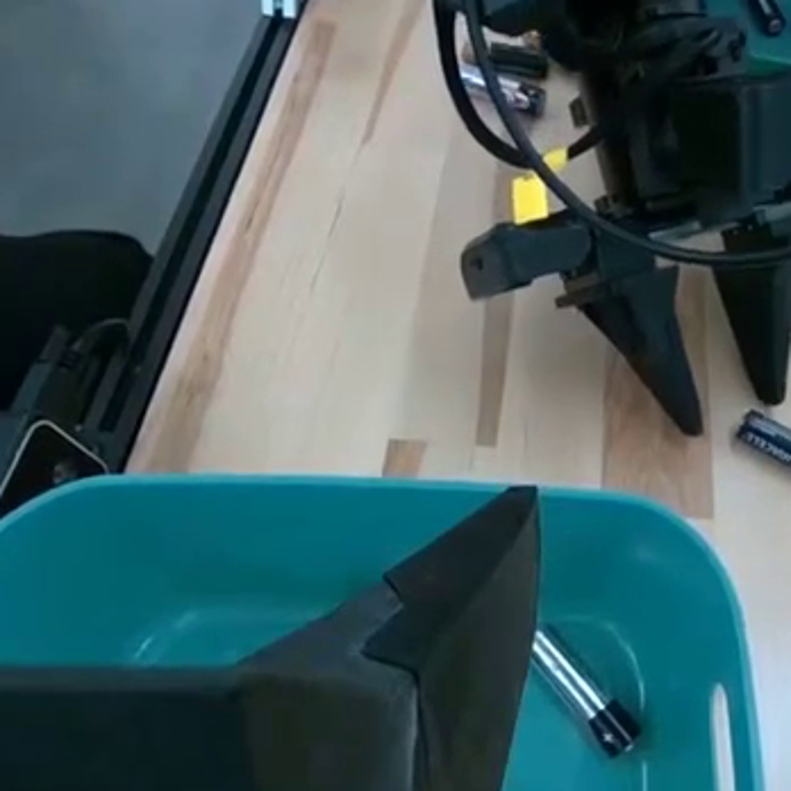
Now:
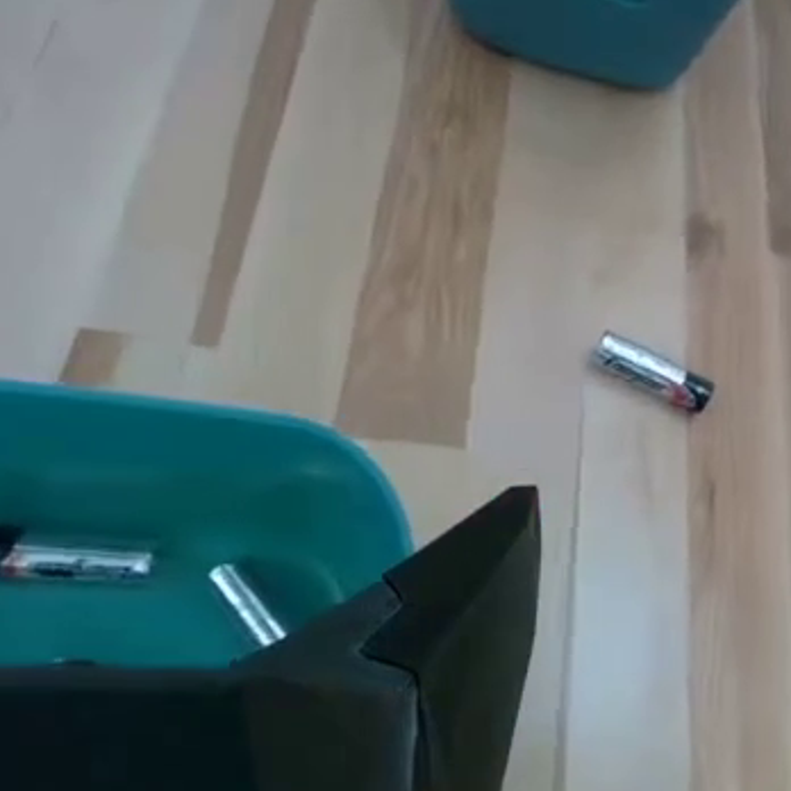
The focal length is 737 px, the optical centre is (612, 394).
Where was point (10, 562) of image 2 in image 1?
hidden
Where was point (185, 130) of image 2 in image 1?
[446, 270]
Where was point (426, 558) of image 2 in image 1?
on the gripper
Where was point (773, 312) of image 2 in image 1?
out of view
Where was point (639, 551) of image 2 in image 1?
out of view
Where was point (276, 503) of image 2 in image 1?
[582, 574]
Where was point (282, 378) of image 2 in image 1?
[552, 469]
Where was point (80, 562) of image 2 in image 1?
hidden
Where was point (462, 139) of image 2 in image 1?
hidden
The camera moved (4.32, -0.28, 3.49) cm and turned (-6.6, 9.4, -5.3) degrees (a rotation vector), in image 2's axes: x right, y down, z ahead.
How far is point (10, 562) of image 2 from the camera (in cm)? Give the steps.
Match in image 1: hidden, so can't triangulate
Depth by eye ≈ 20.8 cm
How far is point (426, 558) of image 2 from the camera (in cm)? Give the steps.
Match in image 1: it moves with the camera, so can't triangulate
Depth by eye ≈ 8.0 cm
